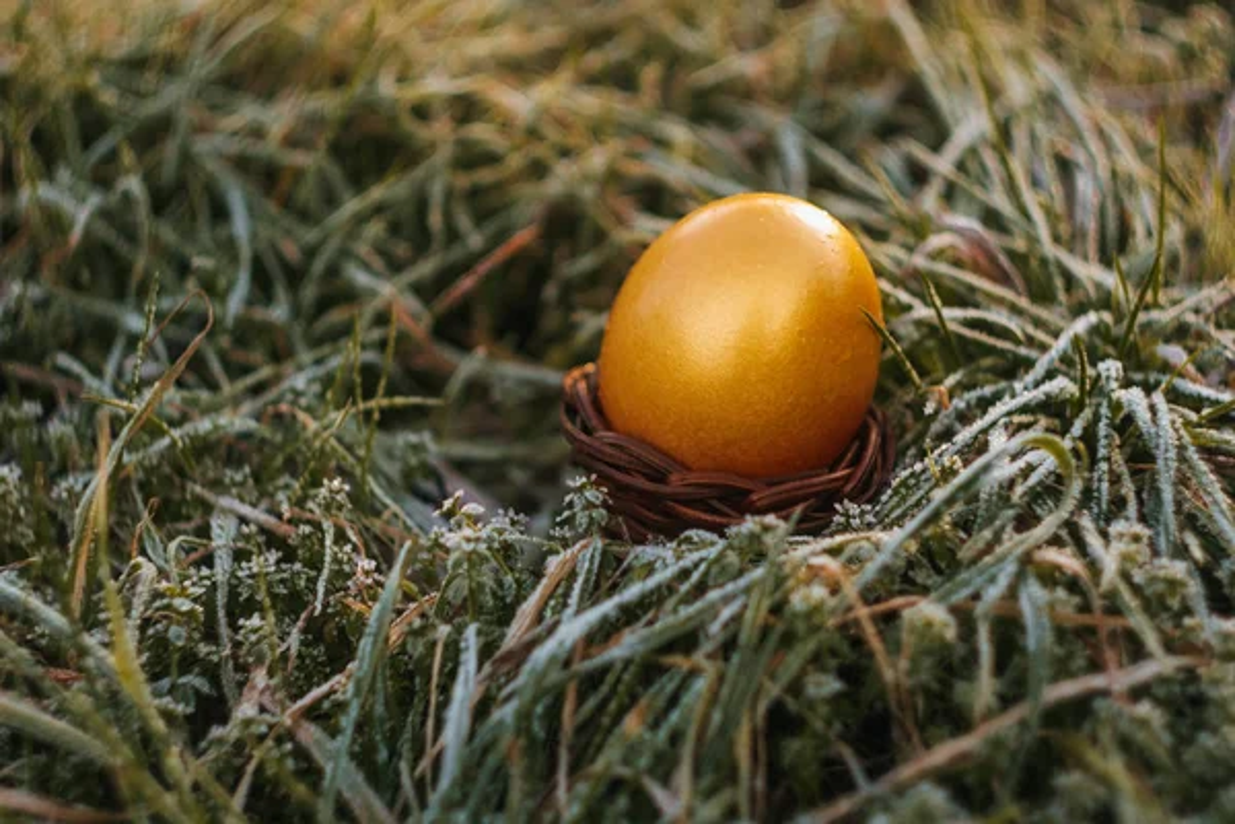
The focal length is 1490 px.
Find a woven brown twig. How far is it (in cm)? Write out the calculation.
Position in the image: (711, 495)
Endpoints: (575, 458), (875, 491)
Size in the image = √((875 − 575)² + (491 − 458)²) = 302 px
True size ≈ 4.9 cm
Distance from the camera = focal length × true size ÷ size in the image = 1490 × 4.9 ÷ 302 = 24.2 cm
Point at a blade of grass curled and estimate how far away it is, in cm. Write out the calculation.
Position in the image: (120, 443)
Endpoints: (75, 616), (202, 291)
Size in the image = √((202 − 75)² + (616 − 291)²) = 349 px
True size ≈ 5.3 cm
Distance from the camera = focal length × true size ÷ size in the image = 1490 × 5.3 ÷ 349 = 22.6 cm
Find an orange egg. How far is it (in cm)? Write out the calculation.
Position in the image: (746, 338)
Endpoints: (651, 443), (844, 229)
Size in the image = √((844 − 651)² + (443 − 229)²) = 288 px
True size ≈ 4.6 cm
Distance from the camera = focal length × true size ÷ size in the image = 1490 × 4.6 ÷ 288 = 23.8 cm
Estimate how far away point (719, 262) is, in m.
0.236
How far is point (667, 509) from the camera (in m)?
0.243
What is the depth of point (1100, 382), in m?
0.247
